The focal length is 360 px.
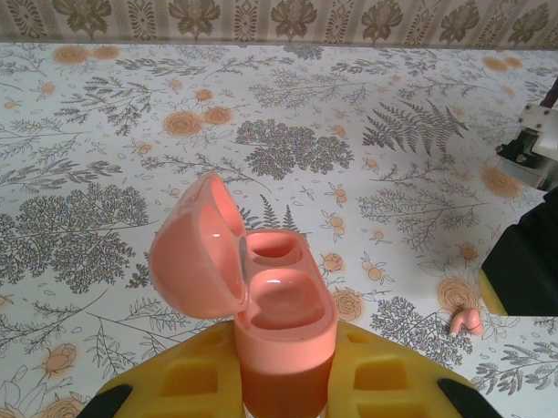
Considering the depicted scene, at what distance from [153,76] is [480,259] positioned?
419 mm

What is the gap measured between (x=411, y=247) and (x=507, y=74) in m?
0.40

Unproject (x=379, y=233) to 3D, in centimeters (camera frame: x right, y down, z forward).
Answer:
(9.8, 2.4, 34.5)

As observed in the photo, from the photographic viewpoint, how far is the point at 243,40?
0.54 m

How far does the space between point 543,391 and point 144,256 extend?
1.117ft

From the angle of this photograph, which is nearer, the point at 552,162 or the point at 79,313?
the point at 552,162

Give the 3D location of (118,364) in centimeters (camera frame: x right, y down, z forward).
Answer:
(-11.4, 11.0, 24.8)

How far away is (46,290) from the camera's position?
0.27 metres

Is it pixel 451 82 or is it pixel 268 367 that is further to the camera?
pixel 451 82

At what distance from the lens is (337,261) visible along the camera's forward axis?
321 millimetres

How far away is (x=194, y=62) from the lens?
0.46m

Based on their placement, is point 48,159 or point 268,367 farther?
point 48,159

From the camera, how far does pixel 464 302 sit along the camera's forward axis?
31.4 centimetres

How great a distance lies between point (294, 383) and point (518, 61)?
702 mm

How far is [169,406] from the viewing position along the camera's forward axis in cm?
6.0

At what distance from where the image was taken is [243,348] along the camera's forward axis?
70mm

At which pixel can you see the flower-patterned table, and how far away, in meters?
(92, 129), 0.369 meters

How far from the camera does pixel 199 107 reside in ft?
1.35

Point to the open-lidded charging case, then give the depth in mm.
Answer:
[282,311], 75 mm
